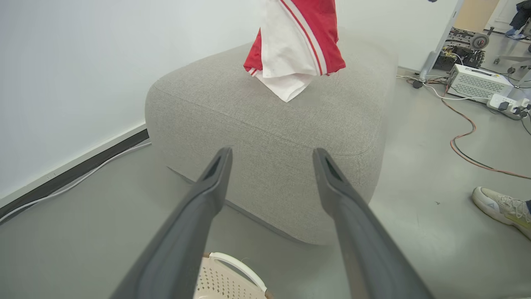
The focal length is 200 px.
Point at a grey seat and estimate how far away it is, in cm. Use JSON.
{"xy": [265, 125], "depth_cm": 35.4}
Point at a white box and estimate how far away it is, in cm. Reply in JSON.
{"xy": [477, 81], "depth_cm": 122.5}
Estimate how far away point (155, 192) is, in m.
0.599
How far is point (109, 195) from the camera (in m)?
0.575
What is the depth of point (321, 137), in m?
0.333
